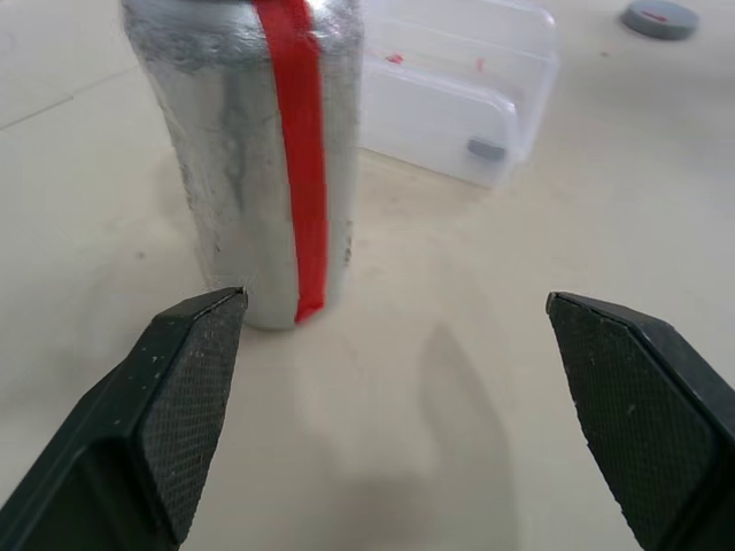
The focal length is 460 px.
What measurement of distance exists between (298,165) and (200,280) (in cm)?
6.4

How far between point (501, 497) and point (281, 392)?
6.1 cm

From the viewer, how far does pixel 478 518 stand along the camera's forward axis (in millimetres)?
103

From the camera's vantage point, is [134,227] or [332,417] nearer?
[332,417]

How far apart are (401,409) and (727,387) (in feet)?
0.245

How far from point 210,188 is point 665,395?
0.097m

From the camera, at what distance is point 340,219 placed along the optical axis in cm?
12.8

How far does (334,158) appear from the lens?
0.108 m

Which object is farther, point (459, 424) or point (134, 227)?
point (134, 227)

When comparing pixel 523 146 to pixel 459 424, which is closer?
pixel 459 424

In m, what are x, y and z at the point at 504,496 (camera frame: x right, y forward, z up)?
(0.032, 0.106, -0.052)

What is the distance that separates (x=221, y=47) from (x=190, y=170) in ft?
0.101

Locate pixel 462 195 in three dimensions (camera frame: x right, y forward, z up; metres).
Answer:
(0.038, 0.183, 0.033)

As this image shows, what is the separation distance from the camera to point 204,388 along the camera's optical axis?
0.075m

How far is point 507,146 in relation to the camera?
0.190 m

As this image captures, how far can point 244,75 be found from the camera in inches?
3.37

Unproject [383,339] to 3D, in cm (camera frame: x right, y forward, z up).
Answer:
(0.5, 13.5, -1.9)

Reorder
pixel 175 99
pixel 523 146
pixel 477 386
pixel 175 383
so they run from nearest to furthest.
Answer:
pixel 175 383 < pixel 175 99 < pixel 477 386 < pixel 523 146

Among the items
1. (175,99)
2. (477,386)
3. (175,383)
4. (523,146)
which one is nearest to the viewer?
(175,383)

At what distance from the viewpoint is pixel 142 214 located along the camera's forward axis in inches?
6.64

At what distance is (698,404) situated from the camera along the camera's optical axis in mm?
61

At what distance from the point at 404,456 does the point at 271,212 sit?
0.227 feet

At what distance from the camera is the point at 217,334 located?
8.2cm
